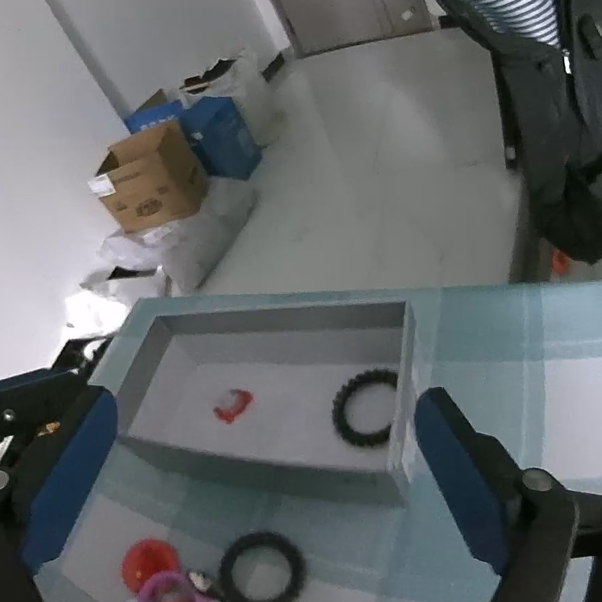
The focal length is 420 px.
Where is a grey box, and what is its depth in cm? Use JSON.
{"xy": [292, 357], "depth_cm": 28.4}
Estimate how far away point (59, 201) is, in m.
1.079
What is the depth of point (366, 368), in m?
0.263
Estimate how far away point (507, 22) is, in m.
0.274
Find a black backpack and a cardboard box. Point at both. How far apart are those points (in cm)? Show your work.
Black backpack: at (582, 97), depth ~ 27.5 cm
Cardboard box: at (151, 181), depth ~ 107.3 cm
Offset in the image plane ~ 59.7 cm
Depth offset = 107.3 - 27.5 = 79.8 cm
Distance = sqrt(offset in the image plane**2 + depth offset**2) = sqrt(59.7**2 + 79.8**2) = 99.7 cm
